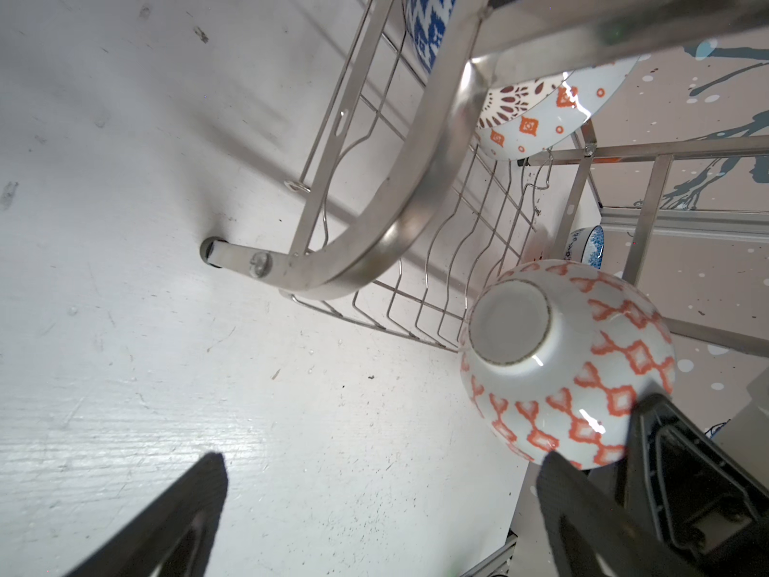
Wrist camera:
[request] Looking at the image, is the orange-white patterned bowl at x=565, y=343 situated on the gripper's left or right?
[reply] right
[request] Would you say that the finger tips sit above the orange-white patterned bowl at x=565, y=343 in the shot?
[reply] no
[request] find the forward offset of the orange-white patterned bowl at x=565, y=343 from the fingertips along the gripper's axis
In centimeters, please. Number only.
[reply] 6
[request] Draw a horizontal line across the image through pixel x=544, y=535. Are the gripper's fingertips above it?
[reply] yes
